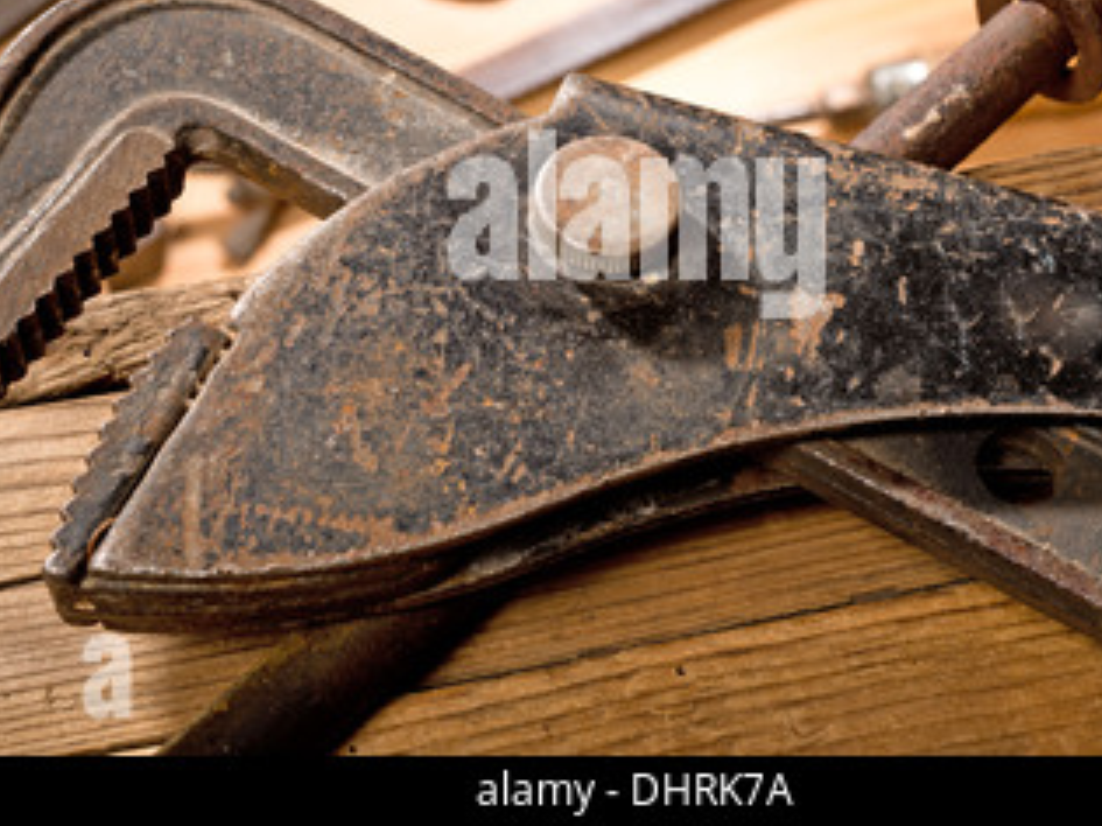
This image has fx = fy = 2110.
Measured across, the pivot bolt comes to 1.0 inches.
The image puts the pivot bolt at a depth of 13.1 inches.
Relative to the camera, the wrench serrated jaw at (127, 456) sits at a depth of 13.0 inches.
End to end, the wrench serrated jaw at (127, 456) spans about 1.9 inches.
